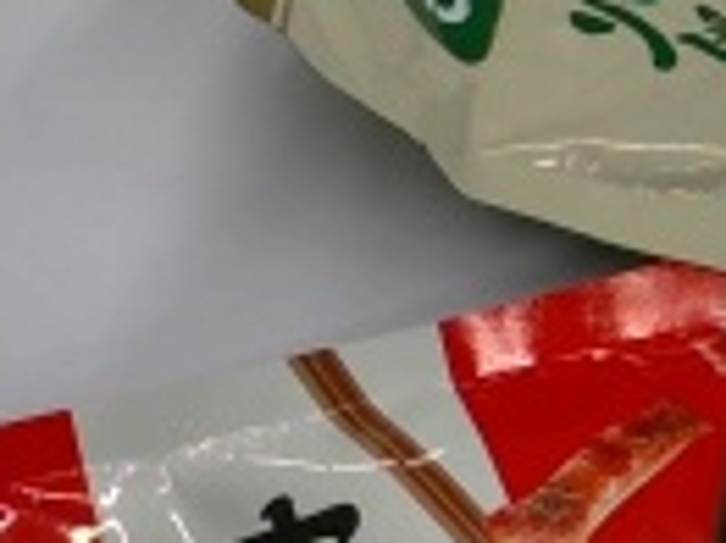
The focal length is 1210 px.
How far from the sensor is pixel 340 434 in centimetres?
18.2

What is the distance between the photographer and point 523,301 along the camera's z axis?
0.636 feet

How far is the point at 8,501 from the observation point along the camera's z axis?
0.173 m

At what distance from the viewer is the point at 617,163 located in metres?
0.198

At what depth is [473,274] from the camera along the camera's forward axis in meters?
0.212

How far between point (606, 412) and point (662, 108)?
0.054 metres

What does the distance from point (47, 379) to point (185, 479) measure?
31mm

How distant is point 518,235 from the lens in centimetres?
21.7

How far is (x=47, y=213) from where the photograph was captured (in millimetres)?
207

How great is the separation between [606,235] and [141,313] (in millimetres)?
74

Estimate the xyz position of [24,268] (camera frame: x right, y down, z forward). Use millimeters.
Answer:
(-58, -1, 201)

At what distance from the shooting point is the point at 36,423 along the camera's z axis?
179mm

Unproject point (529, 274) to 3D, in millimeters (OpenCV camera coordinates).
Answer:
(27, 1, 214)

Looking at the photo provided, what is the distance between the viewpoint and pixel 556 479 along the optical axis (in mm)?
177

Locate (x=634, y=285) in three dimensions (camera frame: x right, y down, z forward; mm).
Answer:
(40, 2, 196)

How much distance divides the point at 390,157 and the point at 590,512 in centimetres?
7.6

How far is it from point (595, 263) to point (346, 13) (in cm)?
6.3

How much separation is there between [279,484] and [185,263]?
4.6 cm
